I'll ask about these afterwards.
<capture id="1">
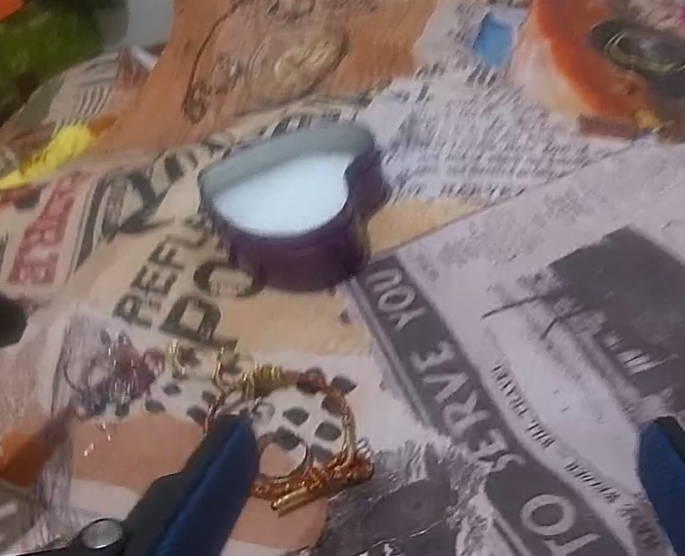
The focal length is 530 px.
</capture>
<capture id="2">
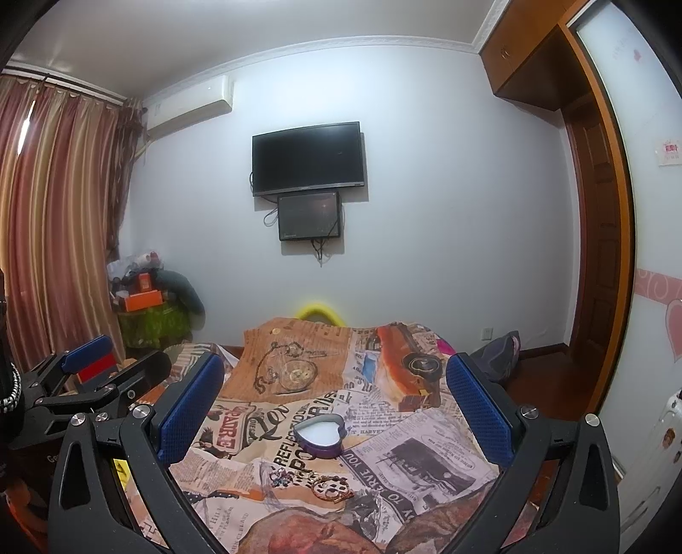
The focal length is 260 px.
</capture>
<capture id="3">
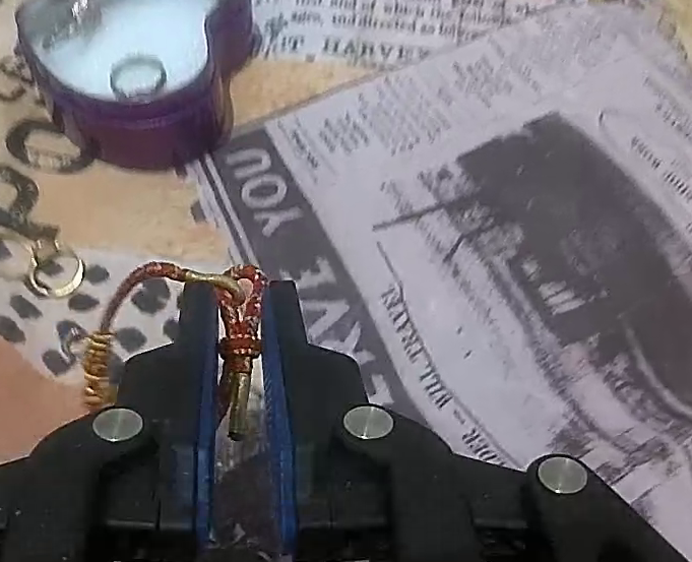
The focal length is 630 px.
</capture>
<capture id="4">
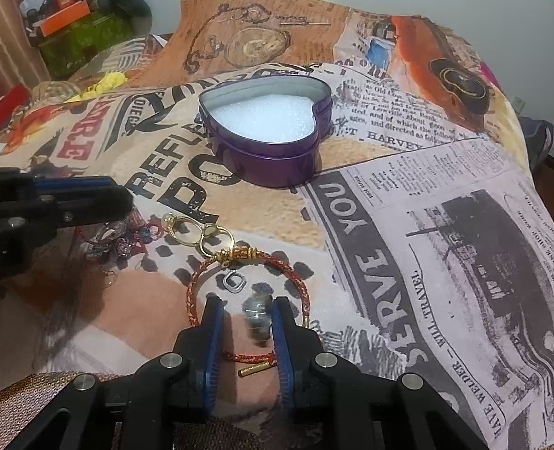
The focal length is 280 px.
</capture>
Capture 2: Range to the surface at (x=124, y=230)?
1.797 m
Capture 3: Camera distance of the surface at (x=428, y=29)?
0.266 m
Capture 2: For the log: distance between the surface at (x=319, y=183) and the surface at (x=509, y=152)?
1.382 m
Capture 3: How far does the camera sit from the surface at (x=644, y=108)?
0.241 m
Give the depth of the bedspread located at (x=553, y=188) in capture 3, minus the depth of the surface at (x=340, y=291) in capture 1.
-0.033 m
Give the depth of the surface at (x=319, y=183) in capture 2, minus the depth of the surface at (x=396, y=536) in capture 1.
1.408 m
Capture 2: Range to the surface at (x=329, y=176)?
1.536 m
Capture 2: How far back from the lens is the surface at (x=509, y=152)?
1.394 m
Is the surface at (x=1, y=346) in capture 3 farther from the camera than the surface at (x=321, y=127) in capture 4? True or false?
False
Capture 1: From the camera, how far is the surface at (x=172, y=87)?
0.647 m
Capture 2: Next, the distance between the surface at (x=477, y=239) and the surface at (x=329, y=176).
1.044 m
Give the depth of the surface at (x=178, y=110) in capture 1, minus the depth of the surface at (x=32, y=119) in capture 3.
0.386 m
